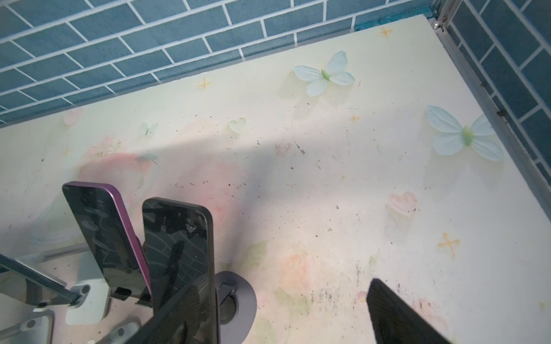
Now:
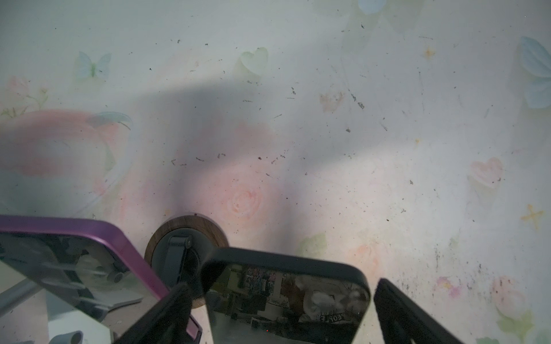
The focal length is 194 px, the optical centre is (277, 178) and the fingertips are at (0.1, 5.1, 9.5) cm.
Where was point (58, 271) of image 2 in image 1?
[89, 215]
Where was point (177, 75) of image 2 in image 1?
[190, 134]
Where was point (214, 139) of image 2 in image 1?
[203, 172]
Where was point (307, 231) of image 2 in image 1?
[253, 239]
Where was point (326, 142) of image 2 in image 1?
[275, 176]
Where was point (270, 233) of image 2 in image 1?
[227, 238]
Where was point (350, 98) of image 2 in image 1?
[295, 147]
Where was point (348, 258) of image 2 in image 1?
[282, 264]
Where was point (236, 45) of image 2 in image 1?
[227, 116]
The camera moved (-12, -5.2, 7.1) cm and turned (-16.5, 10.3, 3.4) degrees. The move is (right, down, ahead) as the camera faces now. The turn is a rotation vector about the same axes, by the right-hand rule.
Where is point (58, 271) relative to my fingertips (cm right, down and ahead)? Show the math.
Match in image 1: (89, 215)
Lens distortion: small
With the camera's turn undone = (89, 215) rotated by (16.5, -10.3, -3.4) degrees = (14, 175)
Shift in y = 175 - 271 = -96 px
Pixels from centre = 175 - 178 = -3 px
Depth = (focal length * move down - pixels from centre * move ahead) / shift = (194 * (-5.2) - (-3) * 7.1) / (-96) = (-1008.8 - (-21.3)) / (-96) = -987.5 / (-96) = 10.3 cm
Right of the camera ~ -11.7 cm
Down from the camera ~ 4.6 cm
From the fingertips = (right, down, depth) - fingertips = (-11.7, 4.6, 10.3) - (0.1, 5.1, 9.5) = (-11.8, -0.5, 0.8) cm
Would the fingertips close on that exact spot? no
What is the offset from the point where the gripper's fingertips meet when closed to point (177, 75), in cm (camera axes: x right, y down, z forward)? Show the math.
Match in image 1: (190, 134)
Lens distortion: small
With the camera's turn undone = (190, 134) rotated by (16.5, -10.3, -3.4) degrees = (124, 68)
Shift in x = 124 - 177 = -53 px
Pixels from centre = 124 - 277 = -153 px
Depth = (focal length * move right - pixels from centre * move ahead) / shift = (194 * (-12) - (-153) * 7.1) / (-53) = (-2328 - (-1086.3)) / (-53) = -1241.7 / (-53) = 23.4 cm
Right of the camera ~ -12.1 cm
Down from the camera ~ -11.6 cm
From the fingertips = (right, down, depth) - fingertips = (-12.1, -11.6, 23.4) - (0.1, 5.1, 9.5) = (-12.2, -16.7, 13.9) cm
Would the fingertips close on that exact spot? no
